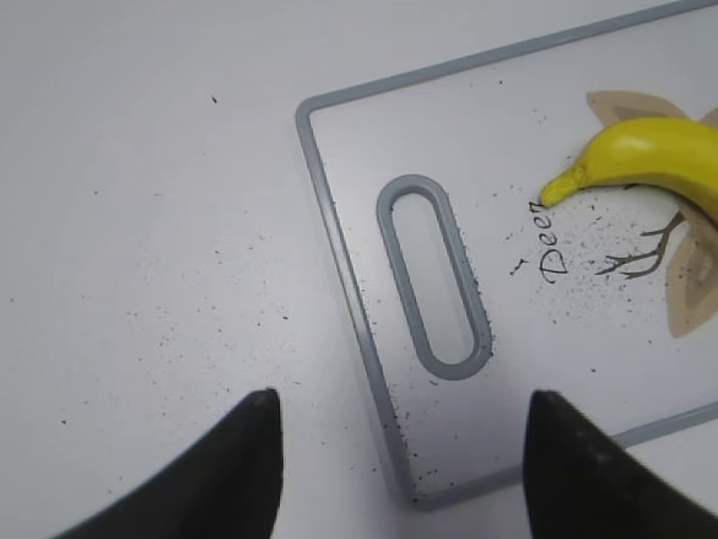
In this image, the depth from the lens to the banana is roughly 29.9 cm.
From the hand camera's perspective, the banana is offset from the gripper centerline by 2.3 cm up.
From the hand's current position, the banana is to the right.
